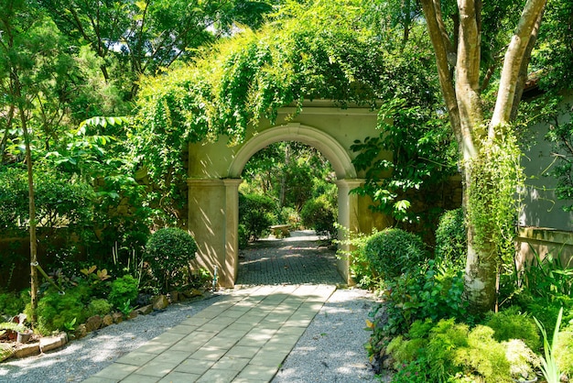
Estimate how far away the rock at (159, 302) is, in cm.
605.9
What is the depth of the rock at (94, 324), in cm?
502.1
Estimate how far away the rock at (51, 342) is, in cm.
440.6
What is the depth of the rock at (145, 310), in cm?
572.7
